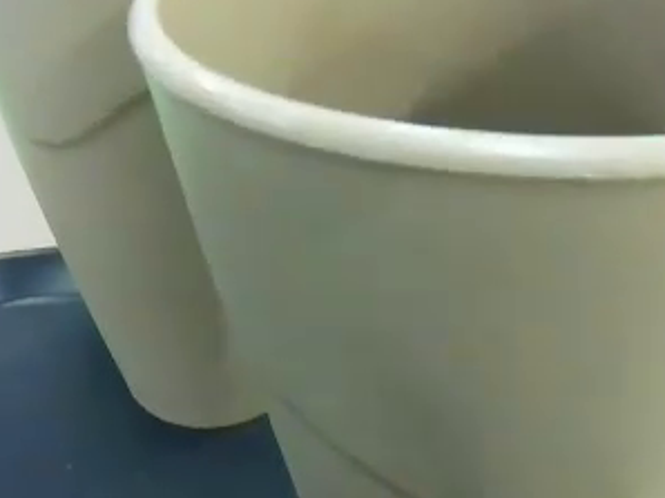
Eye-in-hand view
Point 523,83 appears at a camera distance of 0.12 m.
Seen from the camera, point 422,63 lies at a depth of 0.12 m.
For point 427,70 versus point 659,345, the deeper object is point 427,70.
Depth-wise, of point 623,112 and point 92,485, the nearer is point 623,112.
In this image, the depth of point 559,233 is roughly 0.06 m.
